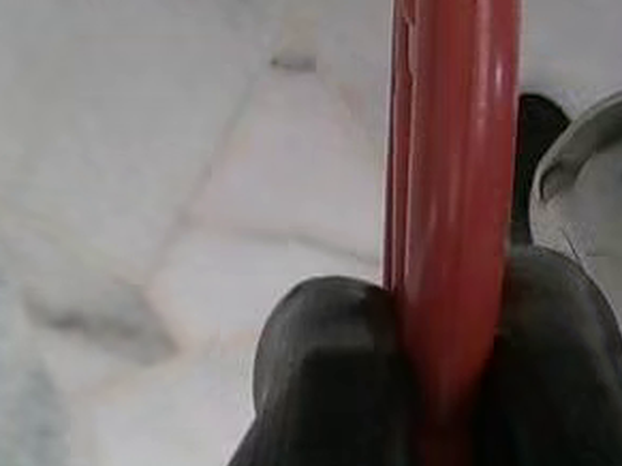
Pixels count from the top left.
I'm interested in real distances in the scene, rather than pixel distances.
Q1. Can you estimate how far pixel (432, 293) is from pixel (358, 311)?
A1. roughly 0.9 centimetres

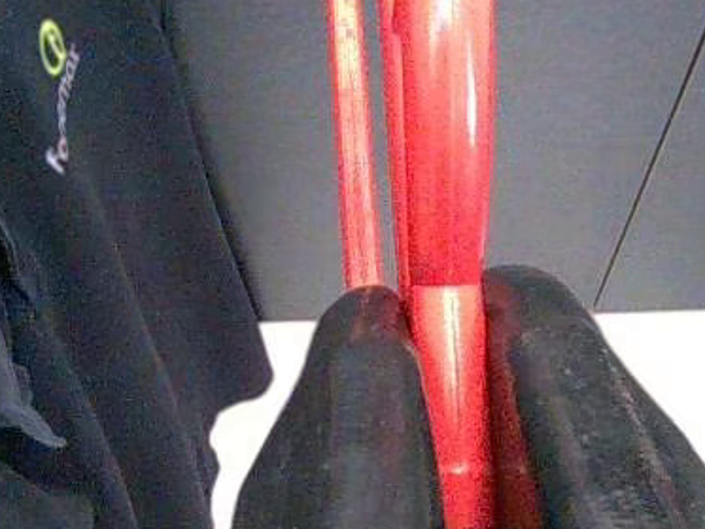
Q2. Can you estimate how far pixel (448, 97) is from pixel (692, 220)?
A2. roughly 56.8 centimetres

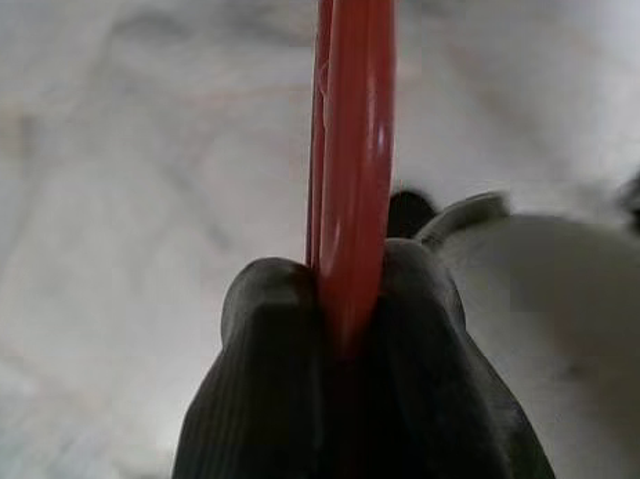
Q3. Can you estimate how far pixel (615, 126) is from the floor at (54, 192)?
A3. roughly 60.7 centimetres

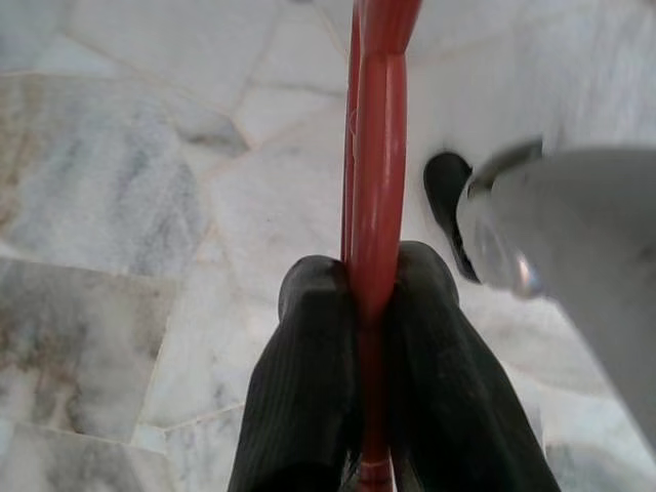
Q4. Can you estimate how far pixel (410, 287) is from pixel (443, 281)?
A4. roughly 0.7 centimetres

